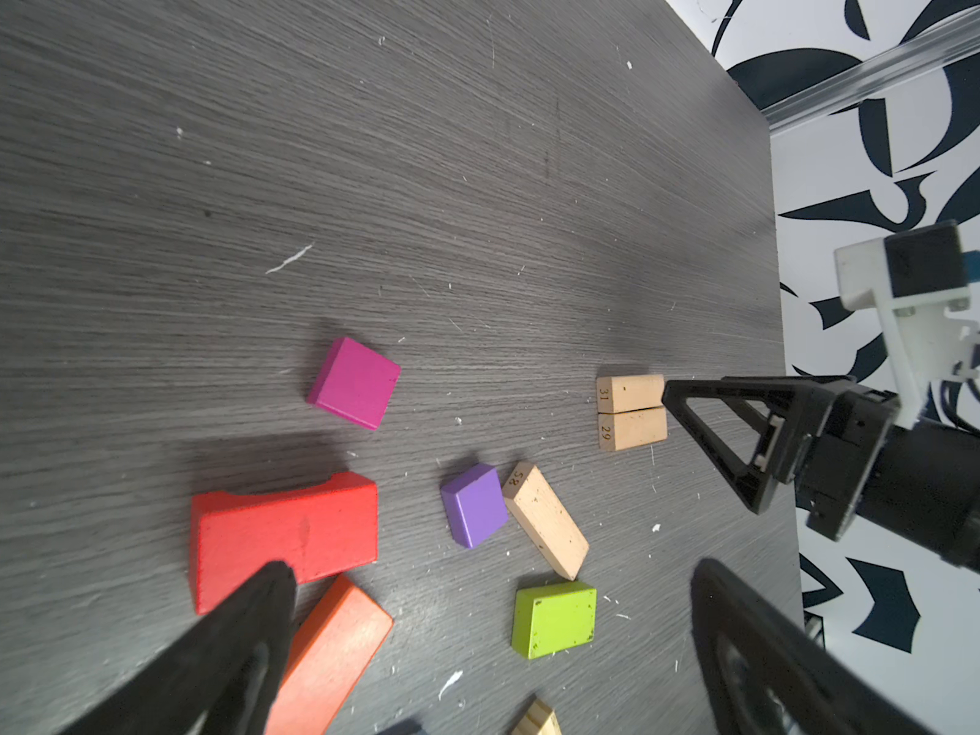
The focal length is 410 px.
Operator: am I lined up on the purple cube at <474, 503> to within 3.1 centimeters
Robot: No.
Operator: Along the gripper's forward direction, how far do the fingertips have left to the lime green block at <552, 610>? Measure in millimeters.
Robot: Roughly 93 millimeters.
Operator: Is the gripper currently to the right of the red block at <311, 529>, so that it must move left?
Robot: Yes.
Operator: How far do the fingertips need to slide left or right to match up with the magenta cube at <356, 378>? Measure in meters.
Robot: Left 0.056 meters.
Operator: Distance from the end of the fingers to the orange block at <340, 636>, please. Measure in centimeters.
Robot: Roughly 11.1 centimeters.
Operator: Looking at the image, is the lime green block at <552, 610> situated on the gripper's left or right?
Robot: Right.
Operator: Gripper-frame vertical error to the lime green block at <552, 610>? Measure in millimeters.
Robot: Down 153 millimeters.
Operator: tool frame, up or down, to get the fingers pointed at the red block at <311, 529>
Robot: Down.
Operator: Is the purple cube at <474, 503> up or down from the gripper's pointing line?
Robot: Down.
